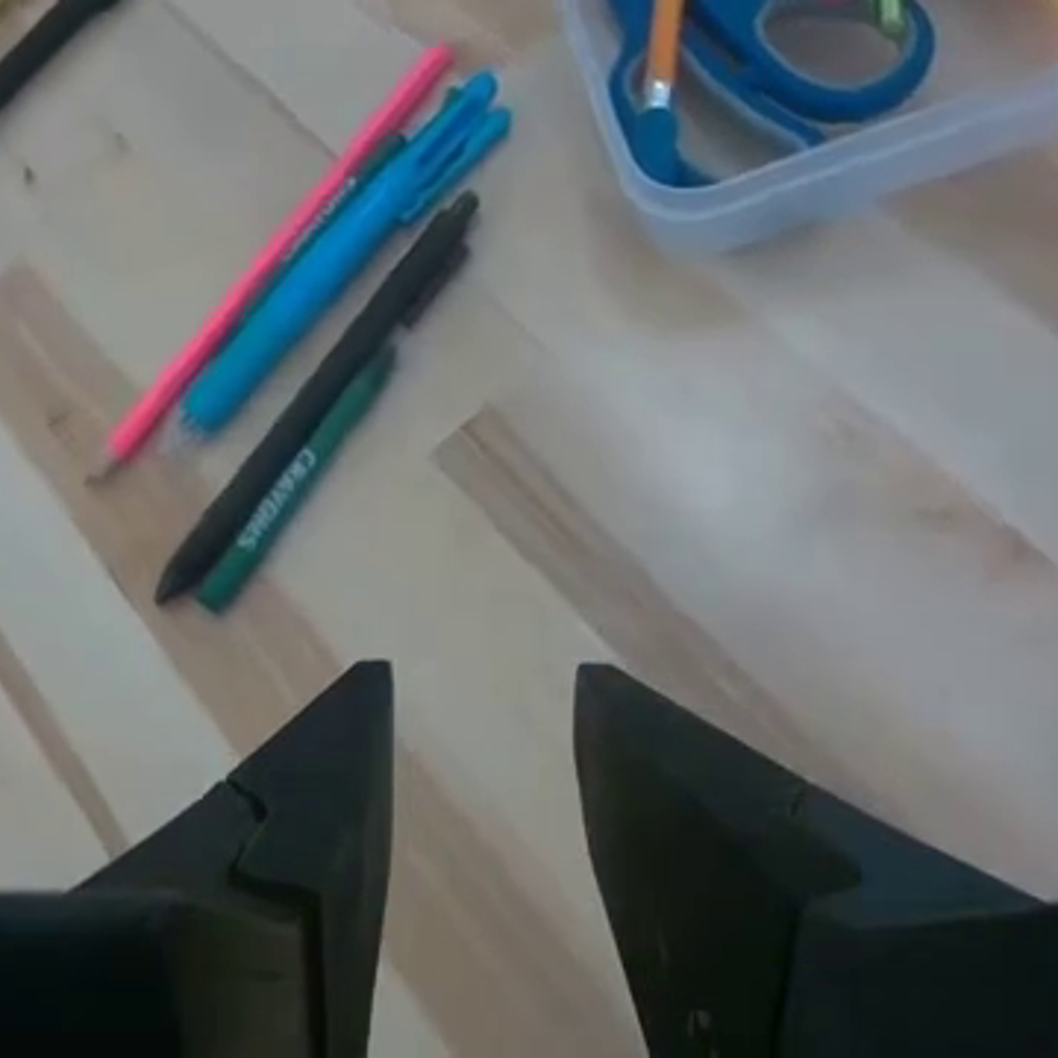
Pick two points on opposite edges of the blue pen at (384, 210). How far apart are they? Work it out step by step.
True size ≈ 13.1 cm
Endpoints: (183, 420), (495, 96)
Size in pixels = √((495 − 183)² + (420 − 96)²) = 450 px
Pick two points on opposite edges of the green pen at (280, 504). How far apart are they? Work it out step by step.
True size ≈ 8.7 cm
Endpoints: (208, 606), (392, 347)
Size in pixels = √((392 − 208)² + (606 − 347)²) = 318 px
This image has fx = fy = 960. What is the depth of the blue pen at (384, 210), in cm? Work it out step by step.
Distance from the camera = focal length × true size / size in pixels = 960 × 13.1 / 450 = 27.9 cm
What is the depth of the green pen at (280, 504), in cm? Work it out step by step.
Distance from the camera = focal length × true size / size in pixels = 960 × 8.7 / 318 = 26.3 cm
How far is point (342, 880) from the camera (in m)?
0.067
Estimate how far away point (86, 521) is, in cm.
28.0
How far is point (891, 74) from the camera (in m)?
0.240
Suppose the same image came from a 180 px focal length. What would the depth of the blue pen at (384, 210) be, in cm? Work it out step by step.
Distance from the camera = focal length × true size / size in pixels = 180 × 13.1 / 450 = 5.2 cm
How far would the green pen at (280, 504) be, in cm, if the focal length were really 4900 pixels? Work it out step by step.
Distance from the camera = focal length × true size / size in pixels = 4900 × 8.7 / 318 = 134.1 cm
